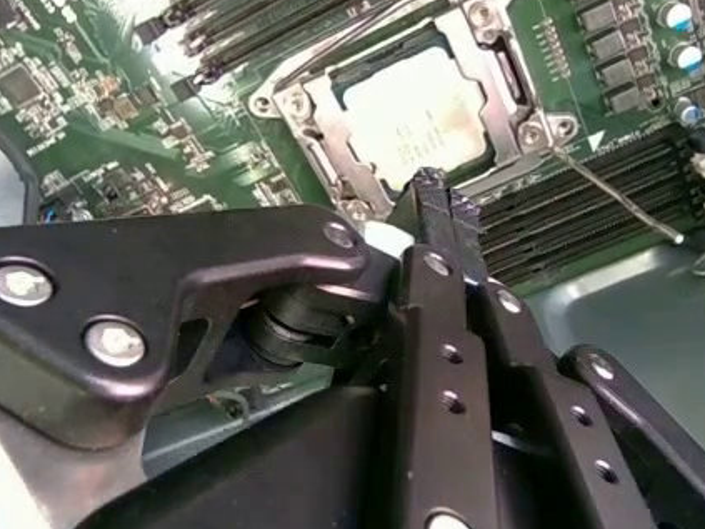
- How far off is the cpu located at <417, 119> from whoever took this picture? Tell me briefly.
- Roughly 22.9 cm from the viewpoint.
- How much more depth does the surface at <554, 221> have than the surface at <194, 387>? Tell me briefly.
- I'd say 15.4 cm.
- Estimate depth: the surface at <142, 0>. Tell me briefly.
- Close to 22.1 cm.
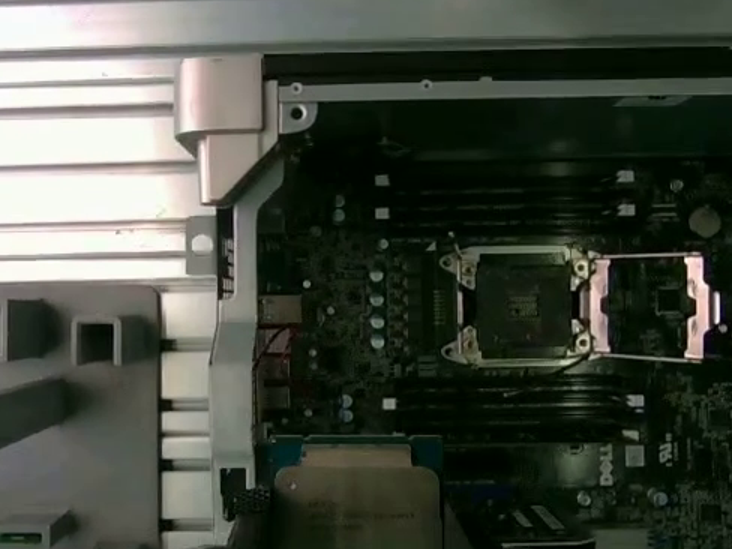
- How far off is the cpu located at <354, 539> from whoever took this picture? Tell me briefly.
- Roughly 14.9 cm from the viewpoint.
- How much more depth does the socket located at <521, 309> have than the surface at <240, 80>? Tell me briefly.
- I'd say 15.3 cm.
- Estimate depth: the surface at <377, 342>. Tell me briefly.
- Close to 36.5 cm.
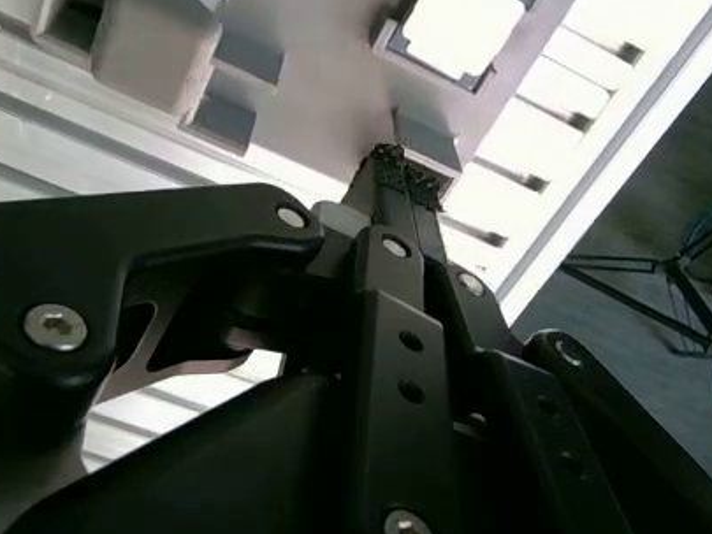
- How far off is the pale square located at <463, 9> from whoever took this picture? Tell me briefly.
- Roughly 30.1 cm from the viewpoint.
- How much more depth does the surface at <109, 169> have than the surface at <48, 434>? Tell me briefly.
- I'd say 29.4 cm.
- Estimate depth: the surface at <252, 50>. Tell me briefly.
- Close to 31.7 cm.
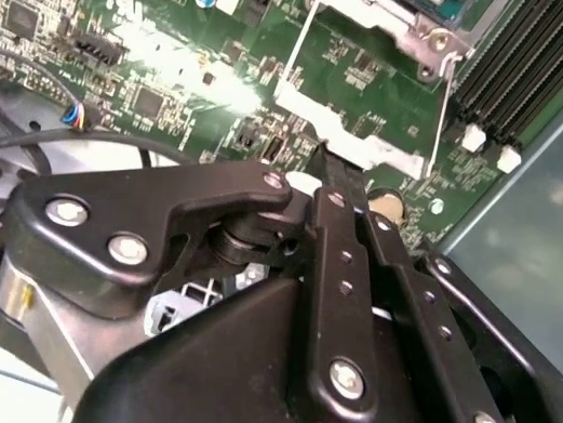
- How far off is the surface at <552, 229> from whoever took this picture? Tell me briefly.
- Roughly 16.7 cm from the viewpoint.
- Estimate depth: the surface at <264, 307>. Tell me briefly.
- Close to 7.9 cm.
